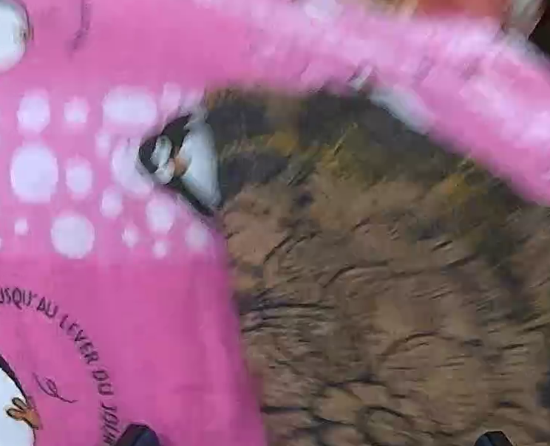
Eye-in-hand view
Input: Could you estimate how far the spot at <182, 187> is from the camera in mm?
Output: Its depth is about 154 millimeters.
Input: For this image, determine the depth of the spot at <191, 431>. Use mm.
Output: Looks like 114 millimeters.
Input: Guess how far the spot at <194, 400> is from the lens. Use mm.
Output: Its depth is about 120 millimeters.
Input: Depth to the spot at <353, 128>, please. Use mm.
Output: Estimated at 186 millimeters.
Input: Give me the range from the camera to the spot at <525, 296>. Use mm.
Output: About 179 millimeters.
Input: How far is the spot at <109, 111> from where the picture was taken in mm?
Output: Roughly 155 millimeters.
